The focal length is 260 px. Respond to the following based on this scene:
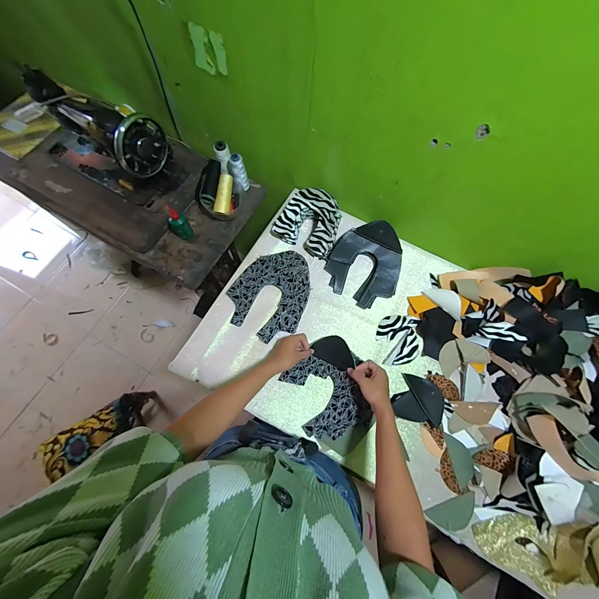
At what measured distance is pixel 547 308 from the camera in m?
0.595

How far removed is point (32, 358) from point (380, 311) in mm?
1654

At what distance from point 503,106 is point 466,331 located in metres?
0.465

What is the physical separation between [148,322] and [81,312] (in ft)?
1.189

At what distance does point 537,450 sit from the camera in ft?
1.769

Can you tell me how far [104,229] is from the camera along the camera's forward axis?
74.7 cm

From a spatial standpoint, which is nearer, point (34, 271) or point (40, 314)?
point (40, 314)

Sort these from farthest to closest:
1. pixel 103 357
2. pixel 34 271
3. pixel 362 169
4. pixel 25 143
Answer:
1. pixel 34 271
2. pixel 103 357
3. pixel 25 143
4. pixel 362 169

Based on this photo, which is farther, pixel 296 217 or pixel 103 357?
pixel 103 357

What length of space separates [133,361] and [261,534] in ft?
4.603

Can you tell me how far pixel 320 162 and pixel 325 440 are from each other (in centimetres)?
67.8

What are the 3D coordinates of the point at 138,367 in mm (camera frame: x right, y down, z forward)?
(-822, 348, 1339)

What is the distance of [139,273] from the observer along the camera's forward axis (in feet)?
4.868

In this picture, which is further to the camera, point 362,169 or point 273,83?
point 362,169

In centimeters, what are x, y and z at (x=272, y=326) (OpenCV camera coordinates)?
(-6.9, 6.8, 66.5)

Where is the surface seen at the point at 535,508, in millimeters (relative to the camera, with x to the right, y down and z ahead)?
(470, 418, 523)

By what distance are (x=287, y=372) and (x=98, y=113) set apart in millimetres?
715

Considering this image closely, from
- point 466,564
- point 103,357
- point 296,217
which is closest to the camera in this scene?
point 296,217

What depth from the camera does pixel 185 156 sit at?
0.795 meters

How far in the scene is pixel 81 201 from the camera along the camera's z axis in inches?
29.61

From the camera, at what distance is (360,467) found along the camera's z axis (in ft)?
1.872

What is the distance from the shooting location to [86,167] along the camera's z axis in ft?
2.574

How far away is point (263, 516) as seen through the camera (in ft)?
0.754
